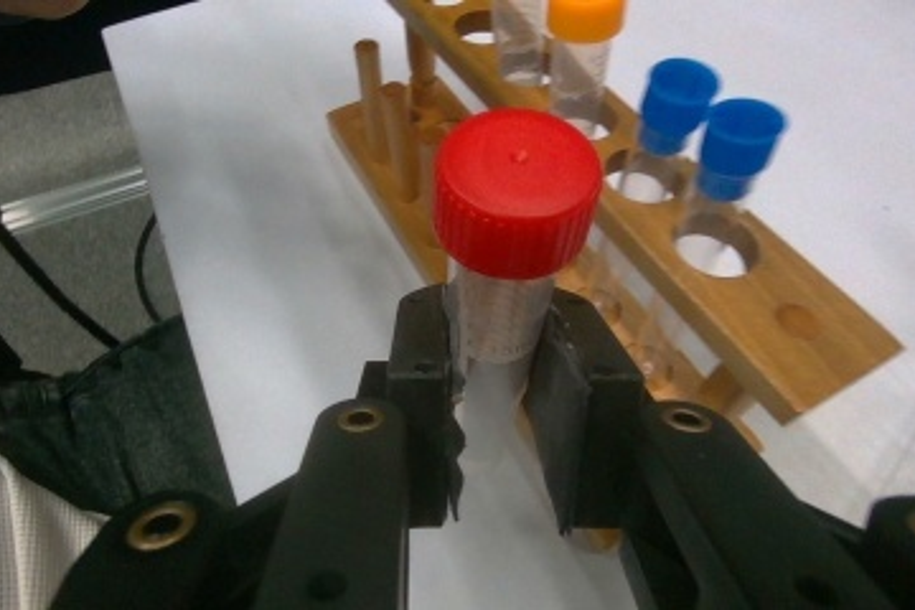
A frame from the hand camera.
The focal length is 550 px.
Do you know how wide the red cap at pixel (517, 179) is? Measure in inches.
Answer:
Something like 0.6 inches.
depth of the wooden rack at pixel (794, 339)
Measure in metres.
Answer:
Its depth is about 0.131 metres.
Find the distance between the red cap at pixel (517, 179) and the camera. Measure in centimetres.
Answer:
About 5.4 centimetres from the camera.
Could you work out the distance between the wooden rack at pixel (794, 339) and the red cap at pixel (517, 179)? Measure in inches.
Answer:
My estimate is 4.4 inches.
